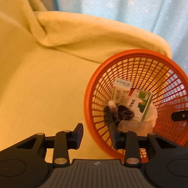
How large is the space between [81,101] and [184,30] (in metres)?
0.499

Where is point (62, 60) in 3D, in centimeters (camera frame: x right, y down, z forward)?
(-12.4, -13.0, 46.9)

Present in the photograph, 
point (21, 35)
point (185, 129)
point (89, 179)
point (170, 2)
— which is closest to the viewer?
point (89, 179)

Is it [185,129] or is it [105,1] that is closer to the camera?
[185,129]

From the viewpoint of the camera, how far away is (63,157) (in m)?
0.064

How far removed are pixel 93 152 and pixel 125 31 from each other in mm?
368

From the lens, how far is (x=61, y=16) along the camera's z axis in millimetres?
361

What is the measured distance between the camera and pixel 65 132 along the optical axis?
0.101 metres

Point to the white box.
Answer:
(121,90)

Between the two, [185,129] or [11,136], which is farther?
[11,136]

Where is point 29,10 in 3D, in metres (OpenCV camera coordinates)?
(-0.233, -0.299, 0.326)

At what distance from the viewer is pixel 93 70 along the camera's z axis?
0.454 meters

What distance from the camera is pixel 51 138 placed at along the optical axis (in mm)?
92

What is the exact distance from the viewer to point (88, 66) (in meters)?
0.460

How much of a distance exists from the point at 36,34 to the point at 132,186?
1.718ft

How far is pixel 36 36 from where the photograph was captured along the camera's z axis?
421 millimetres

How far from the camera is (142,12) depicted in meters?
0.365

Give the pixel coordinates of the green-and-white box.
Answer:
(140, 106)

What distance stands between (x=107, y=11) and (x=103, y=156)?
50.2cm
